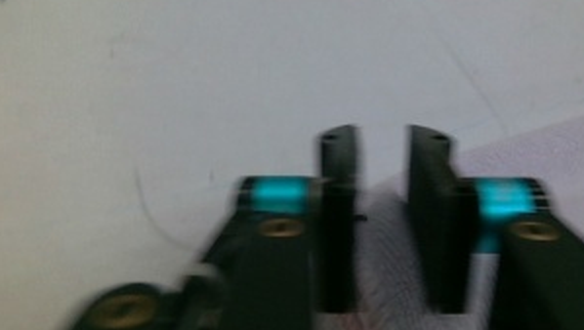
| spatial distance the surface at (545, 22) to the surface at (500, 231) | 0.207 meters. |
| camera-to-surface at (500, 231) distance | 0.069 meters. |
| the surface at (249, 319) depth (from camera) | 0.053 meters. |
| viewer distance to the surface at (170, 102) | 0.161 meters. |
